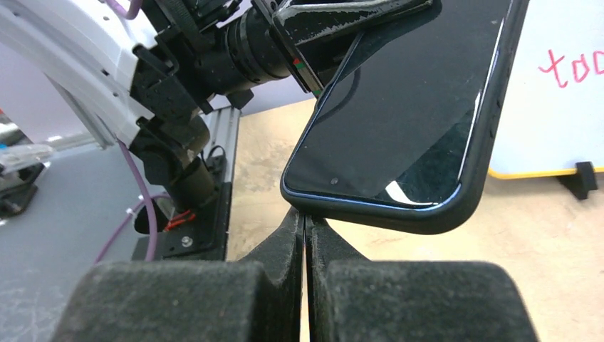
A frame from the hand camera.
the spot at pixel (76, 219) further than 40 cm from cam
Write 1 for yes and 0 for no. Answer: 1
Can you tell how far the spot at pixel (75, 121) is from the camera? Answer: 83 cm.
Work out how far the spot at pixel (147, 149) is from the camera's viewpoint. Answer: 35 cm.
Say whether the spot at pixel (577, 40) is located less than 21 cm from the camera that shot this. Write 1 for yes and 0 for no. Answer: 0
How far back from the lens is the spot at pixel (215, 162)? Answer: 52 cm.
